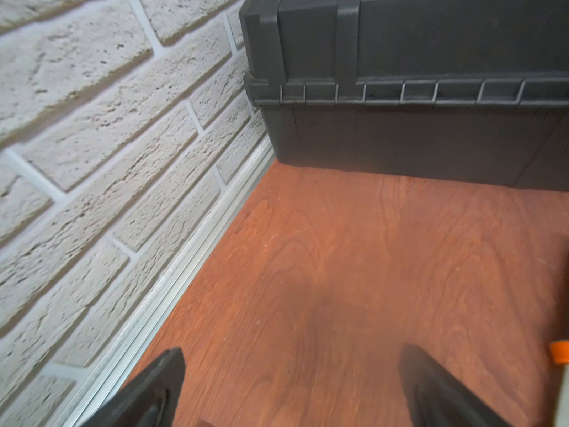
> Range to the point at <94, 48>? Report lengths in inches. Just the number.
8.2
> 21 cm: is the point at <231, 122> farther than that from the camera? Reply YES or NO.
YES
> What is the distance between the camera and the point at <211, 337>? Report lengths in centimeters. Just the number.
22.8
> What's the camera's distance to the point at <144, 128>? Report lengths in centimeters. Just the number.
25.8
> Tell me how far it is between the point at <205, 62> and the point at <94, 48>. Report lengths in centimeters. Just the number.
12.4
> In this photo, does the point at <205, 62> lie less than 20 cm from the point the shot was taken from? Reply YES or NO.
NO
